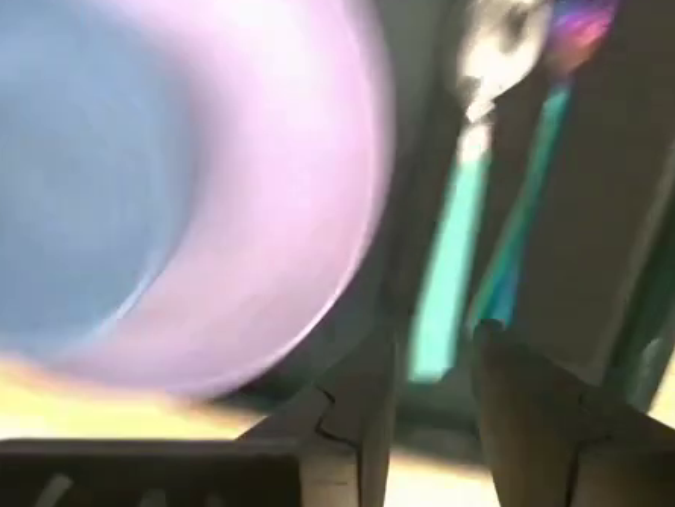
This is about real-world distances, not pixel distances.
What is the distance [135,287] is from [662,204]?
0.268m

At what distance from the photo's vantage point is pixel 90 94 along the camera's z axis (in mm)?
246

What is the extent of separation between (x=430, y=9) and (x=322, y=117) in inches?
2.81

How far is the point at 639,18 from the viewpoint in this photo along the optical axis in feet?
0.693

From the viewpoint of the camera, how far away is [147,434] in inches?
11.62

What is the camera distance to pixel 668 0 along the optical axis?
0.683 ft

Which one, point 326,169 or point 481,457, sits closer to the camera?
point 326,169

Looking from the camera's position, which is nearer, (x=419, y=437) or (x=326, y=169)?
(x=326, y=169)

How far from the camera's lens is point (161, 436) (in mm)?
294

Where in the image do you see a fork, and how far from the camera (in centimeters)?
(519,228), 24.0 centimeters

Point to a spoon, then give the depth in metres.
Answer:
(448, 267), 0.248 metres

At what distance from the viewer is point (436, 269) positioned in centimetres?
24.9

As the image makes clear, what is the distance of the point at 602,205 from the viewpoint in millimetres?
232

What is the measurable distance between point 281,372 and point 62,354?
10.7cm

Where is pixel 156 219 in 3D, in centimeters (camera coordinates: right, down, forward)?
(-9.1, -1.7, 26.1)

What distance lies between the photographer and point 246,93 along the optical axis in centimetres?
23.4

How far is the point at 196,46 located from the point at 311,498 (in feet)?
0.772

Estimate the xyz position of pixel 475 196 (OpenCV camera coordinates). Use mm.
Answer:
(69, -28, 239)

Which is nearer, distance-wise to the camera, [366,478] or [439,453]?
[366,478]
